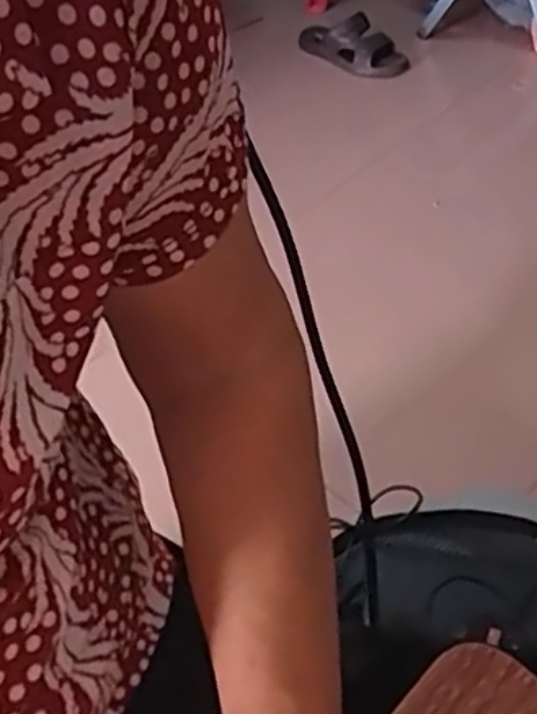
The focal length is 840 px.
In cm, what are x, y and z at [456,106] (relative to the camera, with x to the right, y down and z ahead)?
(45.1, -60.4, 196.0)

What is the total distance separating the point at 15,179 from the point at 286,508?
175mm

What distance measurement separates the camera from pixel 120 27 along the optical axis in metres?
0.21

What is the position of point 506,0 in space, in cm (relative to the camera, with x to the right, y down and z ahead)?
(52.4, -78.7, 176.8)

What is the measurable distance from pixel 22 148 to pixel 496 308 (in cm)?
184.0

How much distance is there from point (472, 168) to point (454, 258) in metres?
0.22

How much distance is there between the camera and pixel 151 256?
0.29m

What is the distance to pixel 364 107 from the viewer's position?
2.09 metres

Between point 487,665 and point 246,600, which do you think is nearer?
point 246,600

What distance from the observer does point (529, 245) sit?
1885mm

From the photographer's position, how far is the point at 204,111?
0.879 feet

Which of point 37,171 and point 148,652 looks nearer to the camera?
point 37,171

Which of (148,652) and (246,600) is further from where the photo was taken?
(148,652)

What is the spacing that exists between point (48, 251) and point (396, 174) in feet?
6.34

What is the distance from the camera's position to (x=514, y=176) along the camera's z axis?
6.194ft

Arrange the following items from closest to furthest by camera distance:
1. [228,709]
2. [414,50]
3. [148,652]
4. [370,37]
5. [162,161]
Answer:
[162,161], [228,709], [148,652], [370,37], [414,50]

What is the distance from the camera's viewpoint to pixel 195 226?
0.29 m

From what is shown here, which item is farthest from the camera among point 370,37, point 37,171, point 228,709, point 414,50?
point 414,50

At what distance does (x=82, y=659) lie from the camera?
340 mm

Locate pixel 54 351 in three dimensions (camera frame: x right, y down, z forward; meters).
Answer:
(-0.064, -0.002, 0.264)

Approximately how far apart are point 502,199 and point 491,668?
5.410ft

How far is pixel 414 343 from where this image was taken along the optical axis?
2101mm

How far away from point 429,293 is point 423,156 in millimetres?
340
